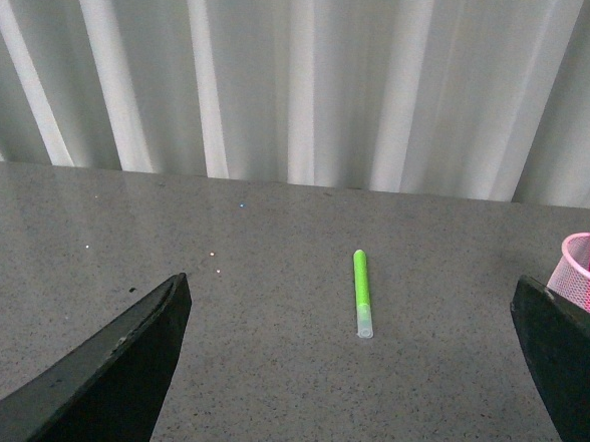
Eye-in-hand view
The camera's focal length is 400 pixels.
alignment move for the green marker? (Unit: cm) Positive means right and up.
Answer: (5.0, -24.8)
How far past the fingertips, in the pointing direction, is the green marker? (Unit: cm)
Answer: 25.2
